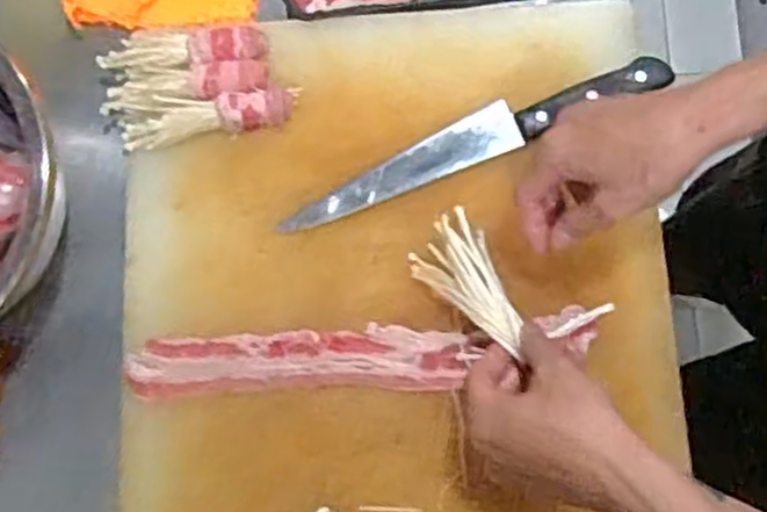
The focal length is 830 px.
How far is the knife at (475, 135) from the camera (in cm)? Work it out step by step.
Edge pixels: (282, 223), (671, 70)
Actual size parallel to the image plane ≈ 31.3 cm
Size in pixels = √((671 − 282)² + (223 − 70)²) = 418 px
Distance = focal length × actual size / size in pixels = 830 × 31.3 / 418 = 62.2 cm
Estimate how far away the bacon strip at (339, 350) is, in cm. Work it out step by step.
Edge pixels: (126, 377), (585, 341)
Actual size parallel to the image plane ≈ 32.7 cm
Size in pixels = √((585 − 126)² + (377 − 341)²) = 460 px
Distance = focal length × actual size / size in pixels = 830 × 32.7 / 460 = 59.0 cm
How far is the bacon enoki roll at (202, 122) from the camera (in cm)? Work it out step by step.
Edge pixels: (119, 132), (294, 103)
Actual size parallel to the image plane ≈ 13.2 cm
Size in pixels = √((294 − 119)² + (132 − 103)²) = 177 px
Distance = focal length × actual size / size in pixels = 830 × 13.2 / 177 = 61.9 cm
